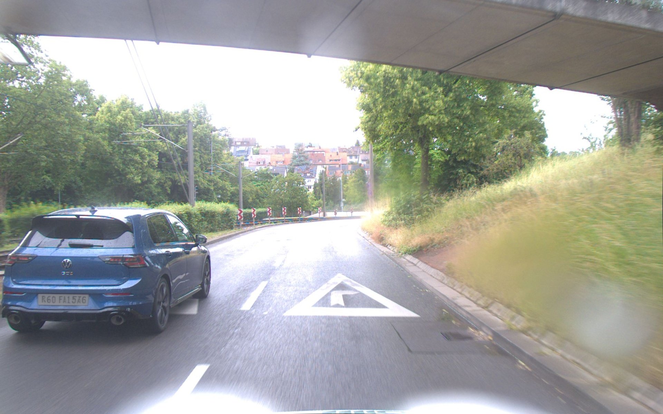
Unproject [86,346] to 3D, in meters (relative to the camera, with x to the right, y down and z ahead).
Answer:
(-2.44, 1.33, 5.44)

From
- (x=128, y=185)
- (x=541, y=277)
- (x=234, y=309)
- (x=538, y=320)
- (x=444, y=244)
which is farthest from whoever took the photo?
(x=128, y=185)

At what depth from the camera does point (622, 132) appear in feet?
77.0

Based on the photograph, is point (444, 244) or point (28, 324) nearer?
point (28, 324)

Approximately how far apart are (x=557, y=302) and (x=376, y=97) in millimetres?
13795

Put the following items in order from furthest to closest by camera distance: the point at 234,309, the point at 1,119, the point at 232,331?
1. the point at 1,119
2. the point at 234,309
3. the point at 232,331

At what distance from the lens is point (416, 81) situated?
19.7 metres

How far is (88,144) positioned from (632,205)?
5447 cm

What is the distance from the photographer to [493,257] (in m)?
9.72

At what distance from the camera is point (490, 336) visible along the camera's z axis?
6.82 metres

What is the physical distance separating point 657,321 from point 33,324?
5690 millimetres

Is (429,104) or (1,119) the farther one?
(1,119)

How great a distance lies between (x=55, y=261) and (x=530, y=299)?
17.9 ft

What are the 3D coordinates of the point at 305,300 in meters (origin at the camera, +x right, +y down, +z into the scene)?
(-0.53, 1.56, 9.45)

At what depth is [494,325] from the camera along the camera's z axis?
23.3ft

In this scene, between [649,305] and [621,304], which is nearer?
[649,305]

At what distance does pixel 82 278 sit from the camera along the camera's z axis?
5.39 metres

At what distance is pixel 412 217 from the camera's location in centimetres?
2056

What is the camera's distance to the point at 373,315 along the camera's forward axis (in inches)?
322

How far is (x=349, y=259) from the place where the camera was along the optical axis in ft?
55.2

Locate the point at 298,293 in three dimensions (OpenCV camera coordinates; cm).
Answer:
(-70, 157, 1024)

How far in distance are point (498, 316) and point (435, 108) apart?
12724 mm

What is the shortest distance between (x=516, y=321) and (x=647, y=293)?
2.05m
